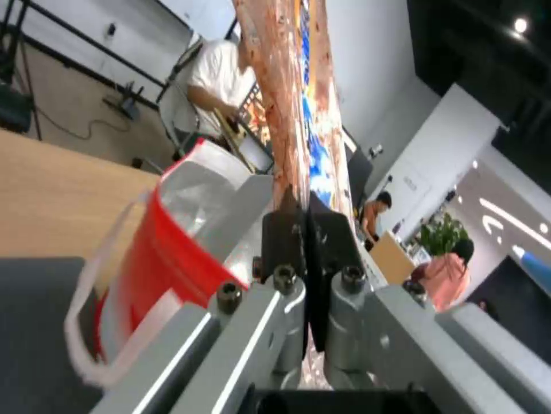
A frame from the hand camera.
[request] Assess if the surface at x=50, y=59 is at a larger distance from the camera than the surface at x=425, y=364. True or false?
[reply] true
[request] The surface at x=252, y=107 is how far from the camera? Give it in mm. A rough figure will do.
[reply] roughly 1459 millimetres
[request] Range to the surface at x=19, y=215? Give it in mm. A rough figure will do.
[reply] roughly 454 millimetres
[request] Farther one, the surface at x=237, y=140 or the surface at x=85, y=284?
[reply] the surface at x=237, y=140
[request] distance camera the surface at x=173, y=287
Give it in mm. A rough figure will do.
[reply] roughly 235 millimetres
[request] Estimate the distance that separates the surface at x=85, y=284 and the surface at x=425, y=364. Give it in mm. A rough figure will do.
[reply] roughly 312 millimetres
[request] How much distance lies between the surface at x=19, y=215 and the surface at x=252, y=107, point to point? Give it in mm. A rough figure will do.
[reply] roughly 1125 millimetres
[request] Not the pixel distance, the real one: how far is the surface at x=50, y=59 from the surface at x=237, y=140? Give it in mm. A rough figure will do.
[reply] roughly 1936 millimetres
